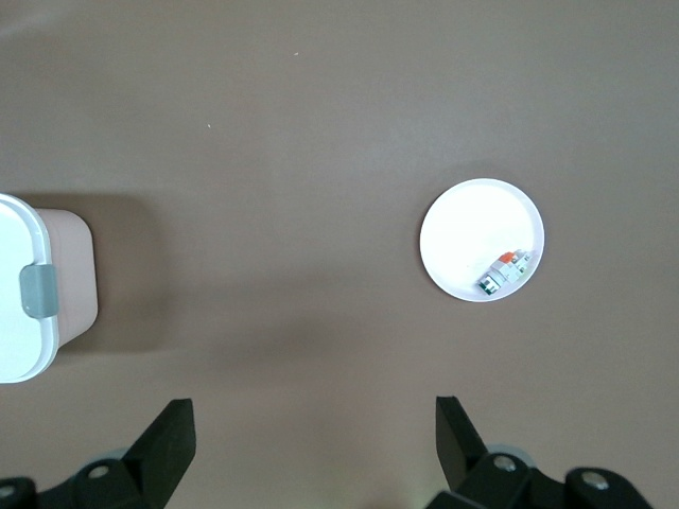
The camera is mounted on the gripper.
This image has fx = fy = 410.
**Question:** The box located at (16, 287) further away than the spot at (476, 454)?
**Answer:** Yes

**Question:** I want to know how far the spot at (116, 41) is from the camera.
**Answer:** 60 cm

**Question:** Is the separation between the spot at (357, 226) and the camera under 49 cm?
**Answer:** No

